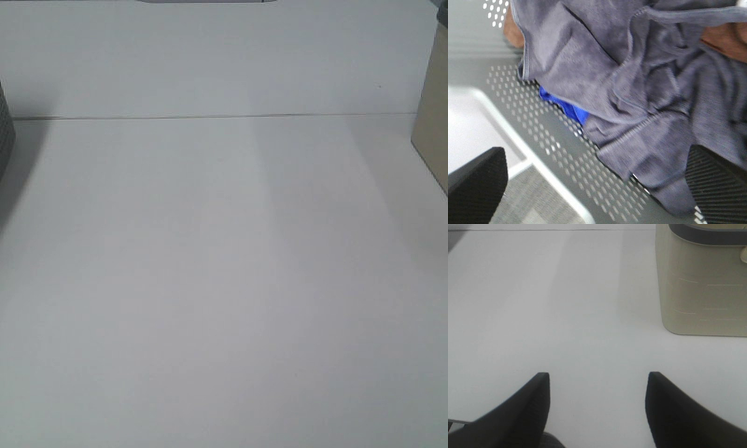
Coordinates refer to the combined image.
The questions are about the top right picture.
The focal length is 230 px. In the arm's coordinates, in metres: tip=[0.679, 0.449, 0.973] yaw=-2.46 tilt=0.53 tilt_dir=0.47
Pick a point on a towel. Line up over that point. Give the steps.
Towel: at (644, 83)
Where the gripper would land: (671, 96)
Offset right in the picture ≈ -0.035 m
Offset up in the picture ≈ 0.011 m
Picture right, in the arm's axes = (cos(yaw), sin(yaw)) = (cos(-2.46), sin(-2.46)) = (-0.777, -0.630)
Picture up, in the arm's axes = (-sin(yaw), cos(yaw)) = (0.630, -0.777)
Move = offset right × picture right + offset up × picture up = -0.035 × (-0.777, -0.630) + 0.011 × (0.630, -0.777) = (0.034, 0.014) m
New position = tip + move = (0.679, 0.449) + (0.034, 0.014) = (0.713, 0.463) m
Length of the move = √(0.034² + 0.014²) = 0.037 m
Lined up to begin with (within 0.02 m)? 0.037 ≥ 0.02, so no
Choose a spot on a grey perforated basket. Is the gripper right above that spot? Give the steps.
Grey perforated basket: at (536, 135)
Where the gripper would land: (671, 96)
Offset right in the picture ≈ -0.129 m
Offset up in the picture ≈ -0.047 m
Picture right, in the arm's axes = (cos(yaw), sin(yaw)) = (cos(-2.46), sin(-2.46)) = (-0.777, -0.630)
Picture up, in the arm's axes = (-sin(yaw), cos(yaw)) = (0.630, -0.777)
Move = offset right × picture right + offset up × picture up = -0.129 × (-0.777, -0.630) + (-0.047) × (0.630, -0.777) = (0.071, 0.118) m
New position = tip + move = (0.679, 0.449) + (0.071, 0.118) = (0.750, 0.567) m
Length of the move = √(0.071² + 0.118²) = 0.138 m
Lined up (within 0.02 m)? 0.138 ≥ 0.02, so no
